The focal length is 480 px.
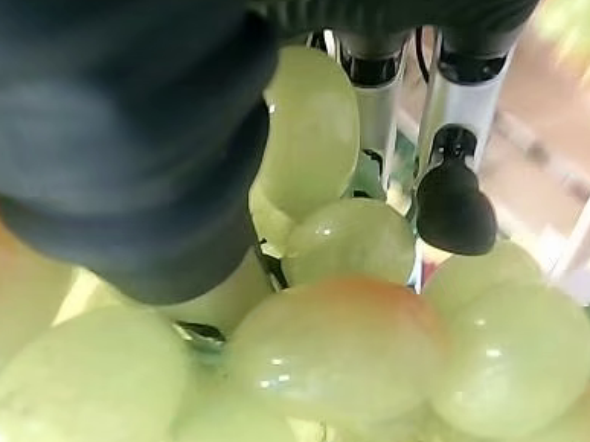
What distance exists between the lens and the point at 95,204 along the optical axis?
0.064 metres

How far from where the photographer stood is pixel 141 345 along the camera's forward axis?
8.4cm

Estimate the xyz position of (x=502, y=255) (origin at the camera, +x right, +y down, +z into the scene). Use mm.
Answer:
(53, 9, 123)

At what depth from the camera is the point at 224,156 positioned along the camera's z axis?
7.1cm

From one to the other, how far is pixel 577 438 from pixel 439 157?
77mm

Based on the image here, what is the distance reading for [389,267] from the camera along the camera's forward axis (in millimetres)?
117

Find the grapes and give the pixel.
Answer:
[331, 346]

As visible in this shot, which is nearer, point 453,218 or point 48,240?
point 48,240

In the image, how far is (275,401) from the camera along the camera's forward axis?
8.7 cm

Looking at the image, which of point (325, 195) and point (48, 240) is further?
point (325, 195)

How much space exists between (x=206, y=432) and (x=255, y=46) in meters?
0.067

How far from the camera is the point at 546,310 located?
9.4 cm

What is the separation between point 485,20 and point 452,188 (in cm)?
4.0

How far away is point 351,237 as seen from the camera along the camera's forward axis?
0.118 meters

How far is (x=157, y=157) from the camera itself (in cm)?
6.1

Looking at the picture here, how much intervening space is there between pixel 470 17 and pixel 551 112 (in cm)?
41.6

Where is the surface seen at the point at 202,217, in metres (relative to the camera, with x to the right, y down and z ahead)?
(-0.014, 0.000, 0.071)

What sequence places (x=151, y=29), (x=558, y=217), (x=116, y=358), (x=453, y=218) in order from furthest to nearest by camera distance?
1. (x=558, y=217)
2. (x=453, y=218)
3. (x=116, y=358)
4. (x=151, y=29)
